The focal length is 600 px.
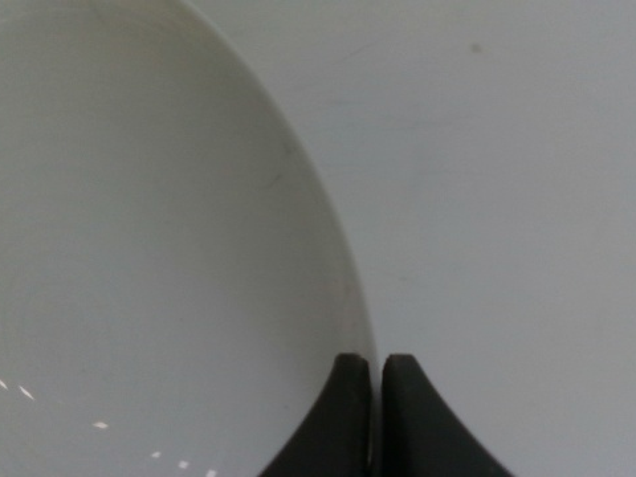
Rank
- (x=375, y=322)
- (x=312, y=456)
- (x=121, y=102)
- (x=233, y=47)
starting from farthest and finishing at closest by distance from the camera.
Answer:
(x=233, y=47), (x=375, y=322), (x=121, y=102), (x=312, y=456)

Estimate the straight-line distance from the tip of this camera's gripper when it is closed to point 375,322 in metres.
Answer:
0.151

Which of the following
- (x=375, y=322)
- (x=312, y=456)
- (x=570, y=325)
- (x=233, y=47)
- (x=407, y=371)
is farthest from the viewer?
(x=233, y=47)

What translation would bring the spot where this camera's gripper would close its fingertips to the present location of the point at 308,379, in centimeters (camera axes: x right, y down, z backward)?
(-1.3, 0.4, -3.8)

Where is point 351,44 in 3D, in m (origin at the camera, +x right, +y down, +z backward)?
(0.016, -0.090, -0.278)

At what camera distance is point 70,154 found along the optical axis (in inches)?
6.12

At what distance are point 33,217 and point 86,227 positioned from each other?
0.56 inches

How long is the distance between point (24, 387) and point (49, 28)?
94 millimetres

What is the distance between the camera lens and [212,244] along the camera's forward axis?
15.4 cm

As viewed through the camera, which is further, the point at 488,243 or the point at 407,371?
the point at 488,243

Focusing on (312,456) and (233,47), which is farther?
(233,47)

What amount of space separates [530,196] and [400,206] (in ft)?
0.181

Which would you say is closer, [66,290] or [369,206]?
[66,290]

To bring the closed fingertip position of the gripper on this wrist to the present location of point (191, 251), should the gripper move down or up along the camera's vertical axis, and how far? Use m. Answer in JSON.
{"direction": "up", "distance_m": 0.029}

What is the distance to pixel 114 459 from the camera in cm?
16.2

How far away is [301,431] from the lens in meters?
0.087

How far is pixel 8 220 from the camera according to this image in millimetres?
159

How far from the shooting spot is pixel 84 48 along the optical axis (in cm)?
15.3

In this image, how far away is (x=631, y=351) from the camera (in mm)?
235

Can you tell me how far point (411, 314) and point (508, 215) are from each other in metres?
0.060

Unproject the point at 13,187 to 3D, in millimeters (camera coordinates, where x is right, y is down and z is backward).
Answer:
(-78, -13, -158)

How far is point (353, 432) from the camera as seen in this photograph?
86mm

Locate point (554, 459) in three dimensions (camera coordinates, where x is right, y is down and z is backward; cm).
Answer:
(9.6, 9.0, -24.2)

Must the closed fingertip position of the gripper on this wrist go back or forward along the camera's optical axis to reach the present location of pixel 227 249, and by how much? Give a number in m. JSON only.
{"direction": "forward", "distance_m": 0.035}

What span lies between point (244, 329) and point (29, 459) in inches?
2.77

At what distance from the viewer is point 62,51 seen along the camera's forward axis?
0.153 m

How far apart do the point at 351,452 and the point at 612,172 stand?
204mm
